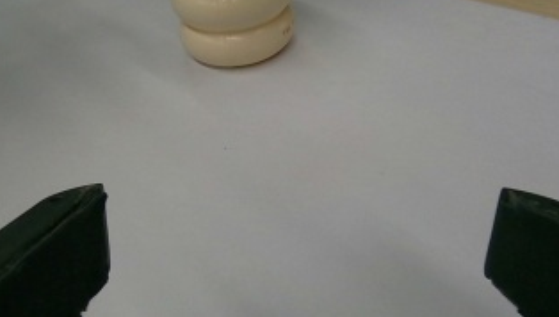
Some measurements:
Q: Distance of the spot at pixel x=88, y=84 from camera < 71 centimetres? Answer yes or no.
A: yes
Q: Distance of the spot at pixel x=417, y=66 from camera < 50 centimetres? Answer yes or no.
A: yes
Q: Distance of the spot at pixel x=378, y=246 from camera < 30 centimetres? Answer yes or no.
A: yes
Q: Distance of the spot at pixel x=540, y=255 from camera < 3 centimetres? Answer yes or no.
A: no
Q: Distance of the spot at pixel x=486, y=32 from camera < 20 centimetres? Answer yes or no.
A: no
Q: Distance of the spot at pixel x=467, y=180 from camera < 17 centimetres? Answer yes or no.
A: no
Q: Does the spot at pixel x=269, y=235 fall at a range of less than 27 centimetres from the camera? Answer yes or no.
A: yes
